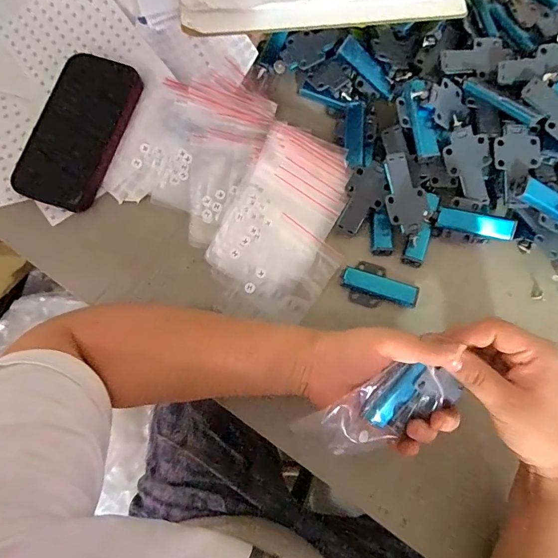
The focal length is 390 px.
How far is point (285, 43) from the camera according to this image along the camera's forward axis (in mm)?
421

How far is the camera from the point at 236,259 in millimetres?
385

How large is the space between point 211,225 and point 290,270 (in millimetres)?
93

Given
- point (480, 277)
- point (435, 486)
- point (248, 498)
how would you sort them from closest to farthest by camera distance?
point (435, 486)
point (480, 277)
point (248, 498)

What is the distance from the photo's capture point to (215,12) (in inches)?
12.17

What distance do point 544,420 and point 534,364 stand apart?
0.037 meters

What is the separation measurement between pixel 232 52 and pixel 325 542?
59.5cm

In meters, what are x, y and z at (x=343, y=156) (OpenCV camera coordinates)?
(0.066, -0.124, 0.393)

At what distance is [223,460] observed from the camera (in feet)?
1.639

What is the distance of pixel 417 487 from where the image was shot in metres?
0.348

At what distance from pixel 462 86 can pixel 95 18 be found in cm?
39.8

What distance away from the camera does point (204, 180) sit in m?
0.407

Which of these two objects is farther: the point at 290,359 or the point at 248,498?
the point at 248,498

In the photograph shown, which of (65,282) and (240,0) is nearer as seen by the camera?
(240,0)

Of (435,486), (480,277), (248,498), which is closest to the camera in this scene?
(435,486)

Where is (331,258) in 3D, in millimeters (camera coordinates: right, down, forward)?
(53, -21, 387)

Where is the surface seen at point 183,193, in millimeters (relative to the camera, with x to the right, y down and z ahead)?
(-98, -87, 405)

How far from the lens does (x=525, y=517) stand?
278mm

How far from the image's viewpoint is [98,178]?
1.352 ft

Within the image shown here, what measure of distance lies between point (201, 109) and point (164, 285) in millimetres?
189

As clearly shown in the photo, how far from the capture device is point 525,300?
0.376m

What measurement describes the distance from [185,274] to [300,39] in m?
0.279

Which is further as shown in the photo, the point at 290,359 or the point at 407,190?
the point at 407,190
